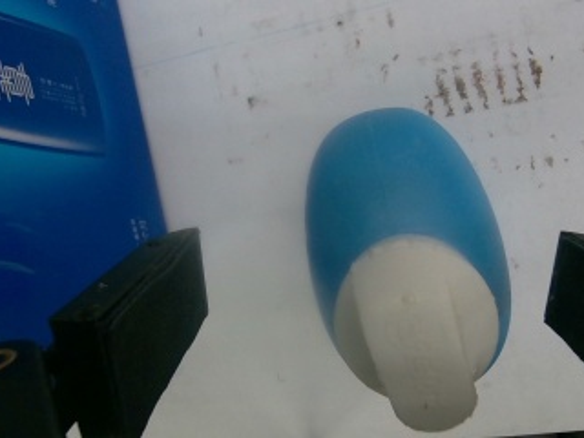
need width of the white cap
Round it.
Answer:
Close to 0.03 m.
